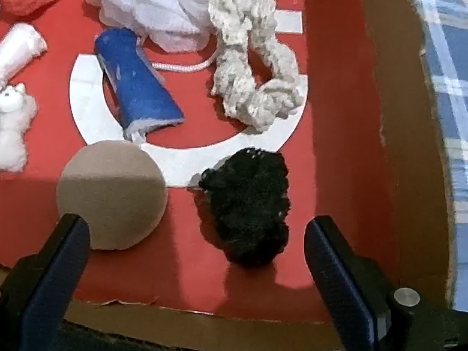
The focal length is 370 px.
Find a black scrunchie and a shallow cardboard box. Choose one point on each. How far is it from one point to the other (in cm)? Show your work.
Black scrunchie: pixel (248, 201), depth ≈ 13.8 cm
Shallow cardboard box: pixel (395, 54), depth ≈ 14.0 cm
Difference in the image plane ≈ 8.8 cm
Depth difference = 14.0 - 13.8 = 0.2 cm
Straight-line distance = √(difference in the image plane² + depth difference²) = √(8.8² + 0.2²) = 8.8 cm
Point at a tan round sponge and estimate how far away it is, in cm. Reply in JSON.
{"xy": [110, 195], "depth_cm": 16.3}
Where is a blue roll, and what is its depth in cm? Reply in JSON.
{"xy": [140, 84], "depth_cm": 18.4}
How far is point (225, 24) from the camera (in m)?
0.185
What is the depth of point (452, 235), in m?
0.084
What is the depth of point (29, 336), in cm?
6.4
